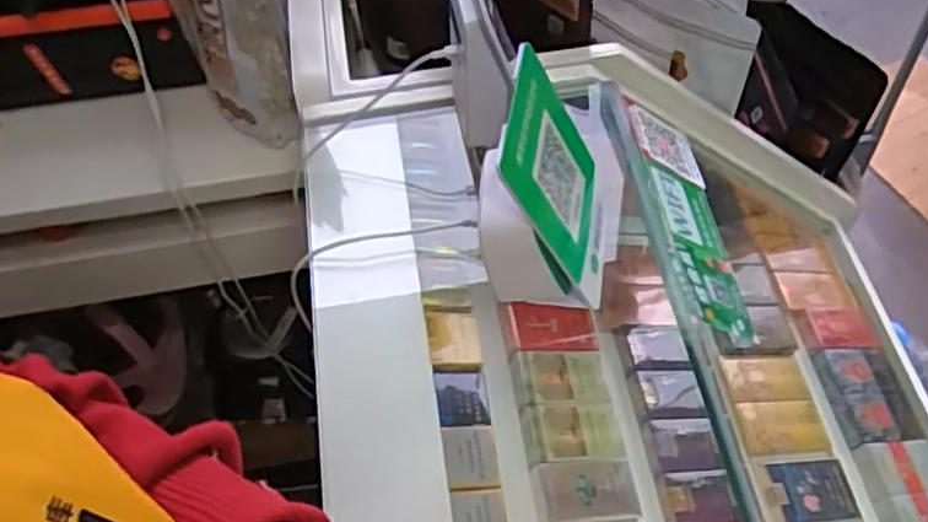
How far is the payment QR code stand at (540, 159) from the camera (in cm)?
53.4
